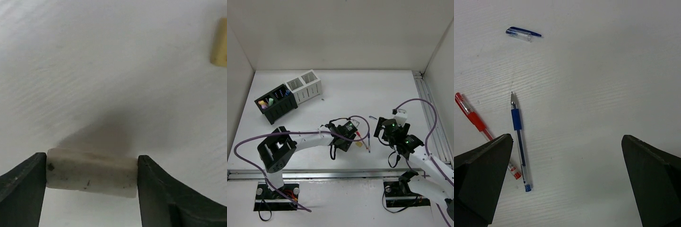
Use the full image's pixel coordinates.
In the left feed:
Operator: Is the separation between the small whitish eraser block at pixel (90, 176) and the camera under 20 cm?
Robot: Yes.
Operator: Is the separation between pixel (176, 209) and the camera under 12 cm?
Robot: Yes.
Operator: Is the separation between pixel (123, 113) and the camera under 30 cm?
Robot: Yes.
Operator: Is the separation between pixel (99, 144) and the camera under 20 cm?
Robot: Yes.
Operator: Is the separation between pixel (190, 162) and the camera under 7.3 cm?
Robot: No.
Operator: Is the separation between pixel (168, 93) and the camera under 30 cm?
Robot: Yes.
